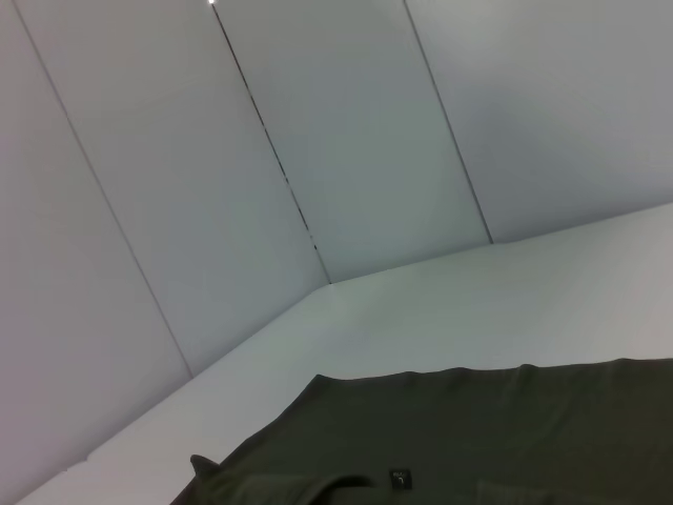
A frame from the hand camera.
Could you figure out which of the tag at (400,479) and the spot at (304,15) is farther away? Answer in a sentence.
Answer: Between the spot at (304,15) and the tag at (400,479), the one that lies farther from the camera is the spot at (304,15).
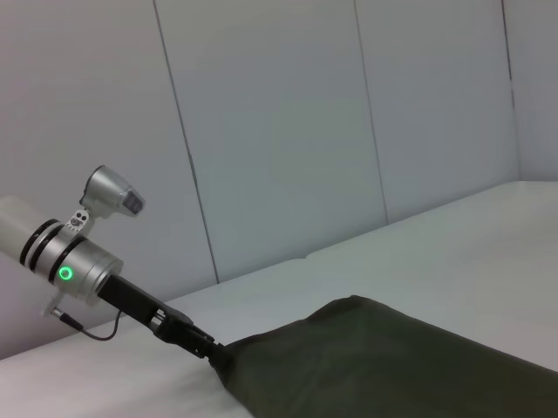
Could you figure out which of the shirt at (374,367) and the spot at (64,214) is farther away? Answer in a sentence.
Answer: Between the spot at (64,214) and the shirt at (374,367), the one that lies farther from the camera is the spot at (64,214).
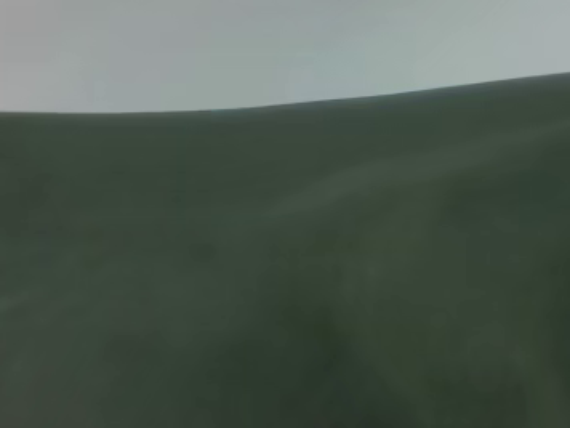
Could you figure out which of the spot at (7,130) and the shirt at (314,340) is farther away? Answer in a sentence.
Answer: Between the shirt at (314,340) and the spot at (7,130), the one that lies farther from the camera is the spot at (7,130).
